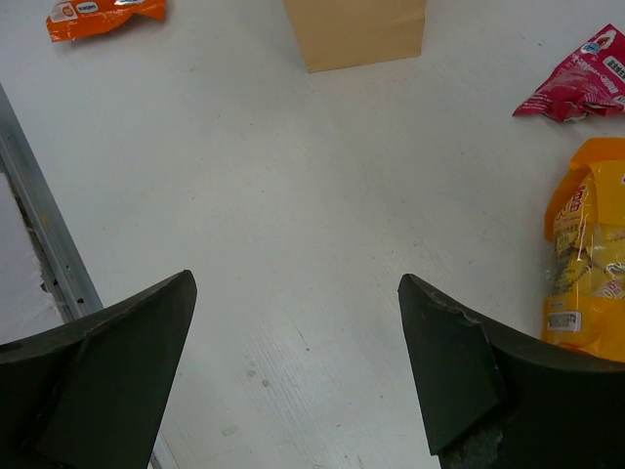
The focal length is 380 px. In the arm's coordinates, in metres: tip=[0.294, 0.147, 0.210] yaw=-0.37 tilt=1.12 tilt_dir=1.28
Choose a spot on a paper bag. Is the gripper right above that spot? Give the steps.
Paper bag: at (342, 33)
Spot straight below the gripper: (340, 308)
Gap right in the picture ≈ 0.009 m
Gap up in the picture ≈ 0.233 m
Picture right, in the arm's axes = (cos(yaw), sin(yaw)) = (cos(-0.37), sin(-0.37)) = (0.932, -0.362)
Picture up, in the arm's axes = (-sin(yaw), cos(yaw)) = (0.362, 0.932)
Move = gap right × picture right + gap up × picture up = 0.009 × (0.932, -0.362) + 0.233 × (0.362, 0.932) = (0.093, 0.214) m
New position = tip + move = (0.294, 0.147) + (0.093, 0.214) = (0.387, 0.361) m
Distance to move = √(0.093² + 0.214²) = 0.233 m
Lined up (within 0.02 m)? 0.233 ≥ 0.02, so no
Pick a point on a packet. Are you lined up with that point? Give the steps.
Packet: at (587, 83)
Spot straight below the gripper: (340, 308)
Gap right in the picture ≈ 0.205 m
Gap up in the picture ≈ 0.176 m
Picture right, in the arm's axes = (cos(yaw), sin(yaw)) = (cos(-0.37), sin(-0.37)) = (0.932, -0.362)
Picture up, in the arm's axes = (-sin(yaw), cos(yaw)) = (0.362, 0.932)
Move = gap right × picture right + gap up × picture up = 0.205 × (0.932, -0.362) + 0.176 × (0.362, 0.932) = (0.255, 0.090) m
New position = tip + move = (0.294, 0.147) + (0.255, 0.090) = (0.549, 0.237) m
Distance to move = √(0.255² + 0.090²) = 0.270 m
Lined up (within 0.02 m)? 0.270 ≥ 0.02, so no
